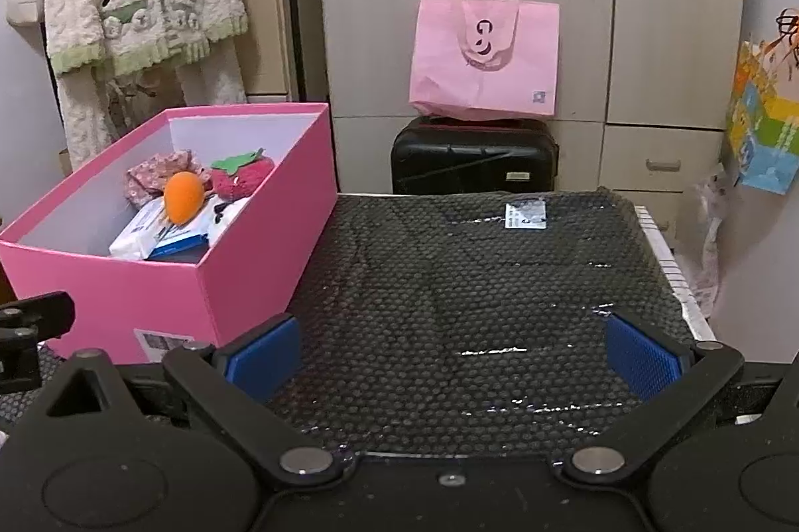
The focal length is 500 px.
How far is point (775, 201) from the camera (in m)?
0.901
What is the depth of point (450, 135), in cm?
107.1
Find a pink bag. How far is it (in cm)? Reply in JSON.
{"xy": [485, 57], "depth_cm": 103.5}
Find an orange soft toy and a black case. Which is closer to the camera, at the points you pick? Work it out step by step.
Orange soft toy: at (184, 191), depth: about 40.0 cm
Black case: at (437, 156), depth: about 104.2 cm
Compare the depths: 40.0 < 104.2
Closer to the camera: orange soft toy
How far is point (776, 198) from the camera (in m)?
0.895
